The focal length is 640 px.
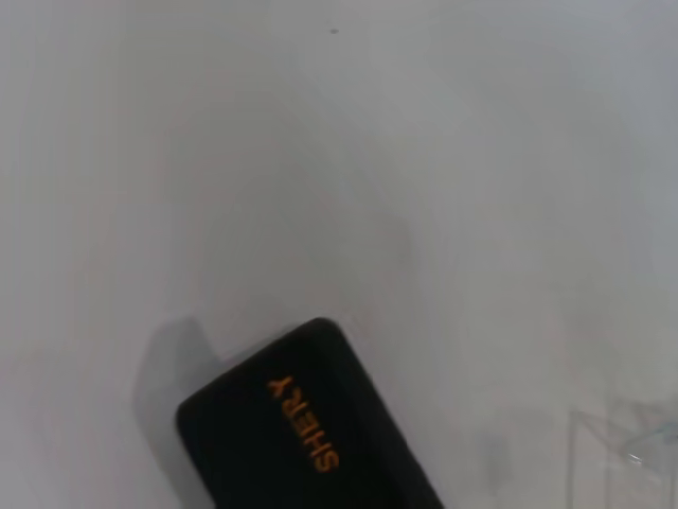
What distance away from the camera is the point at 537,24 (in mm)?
462

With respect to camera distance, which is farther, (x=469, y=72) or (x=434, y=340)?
(x=469, y=72)

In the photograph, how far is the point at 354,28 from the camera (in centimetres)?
37.4

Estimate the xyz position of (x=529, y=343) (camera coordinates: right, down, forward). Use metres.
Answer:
(0.105, 0.046, 0.347)

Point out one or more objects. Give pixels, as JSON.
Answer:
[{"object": "lid", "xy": [307, 424]}]

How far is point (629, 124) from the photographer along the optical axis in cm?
47.1

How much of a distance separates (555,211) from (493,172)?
0.049 metres

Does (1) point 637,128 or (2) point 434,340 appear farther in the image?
(1) point 637,128

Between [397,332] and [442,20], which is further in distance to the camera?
[442,20]

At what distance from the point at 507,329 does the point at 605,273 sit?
0.097 metres

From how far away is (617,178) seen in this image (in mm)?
440

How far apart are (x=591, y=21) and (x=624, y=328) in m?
0.248

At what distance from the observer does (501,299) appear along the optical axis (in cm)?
34.8

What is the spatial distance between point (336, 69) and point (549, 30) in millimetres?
199

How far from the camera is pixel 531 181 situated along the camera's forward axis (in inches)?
15.66

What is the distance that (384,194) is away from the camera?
33.6 centimetres

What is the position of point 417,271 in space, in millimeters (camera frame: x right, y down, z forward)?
(44, 7, 327)

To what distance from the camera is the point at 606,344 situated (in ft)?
1.232
